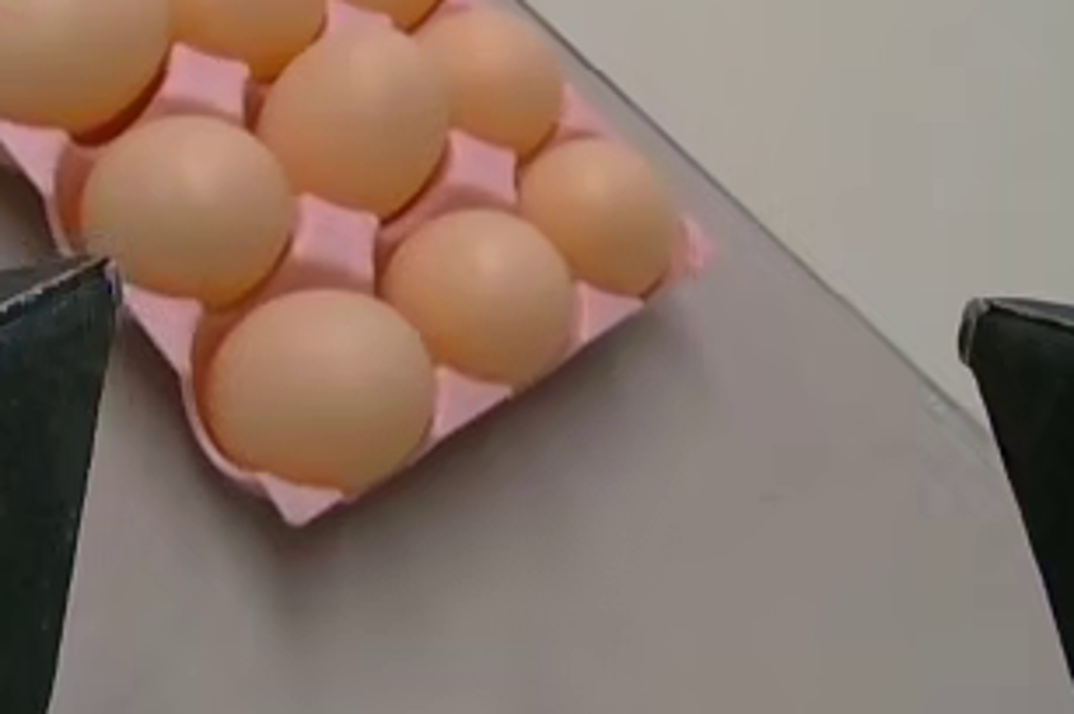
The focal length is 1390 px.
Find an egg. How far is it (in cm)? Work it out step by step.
Location: (316, 393)
Endpoints: (213, 353), (431, 419)
Size in the image = √((431 − 213)² + (419 − 353)²) = 228 px
Actual size ≈ 4.2 cm
Depth = focal length × actual size ÷ size in the image = 1390 × 4.2 ÷ 228 = 25.6 cm
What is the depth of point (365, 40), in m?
0.30
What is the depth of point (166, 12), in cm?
29.8
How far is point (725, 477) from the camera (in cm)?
31.9
